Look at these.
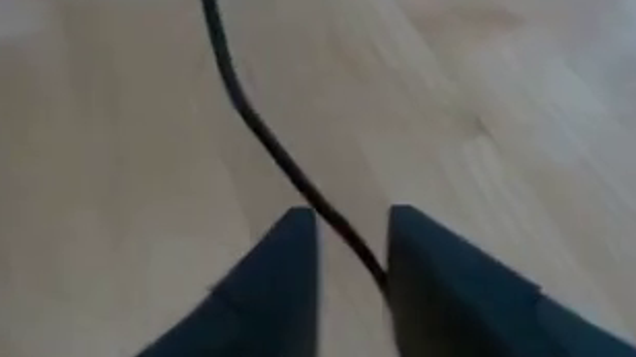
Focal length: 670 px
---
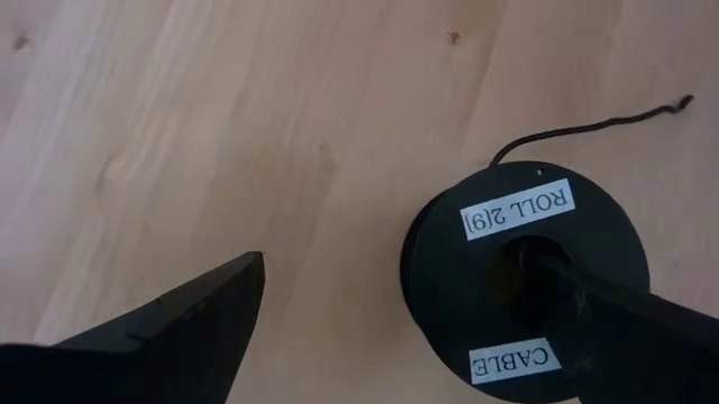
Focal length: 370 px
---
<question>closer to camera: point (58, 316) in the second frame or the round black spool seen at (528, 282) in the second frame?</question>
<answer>round black spool seen at (528, 282) in the second frame</answer>
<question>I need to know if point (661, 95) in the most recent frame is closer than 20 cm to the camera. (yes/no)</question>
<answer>Yes</answer>
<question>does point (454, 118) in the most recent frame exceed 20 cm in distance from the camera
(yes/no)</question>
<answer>No</answer>
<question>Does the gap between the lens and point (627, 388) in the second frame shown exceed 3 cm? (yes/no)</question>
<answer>Yes</answer>
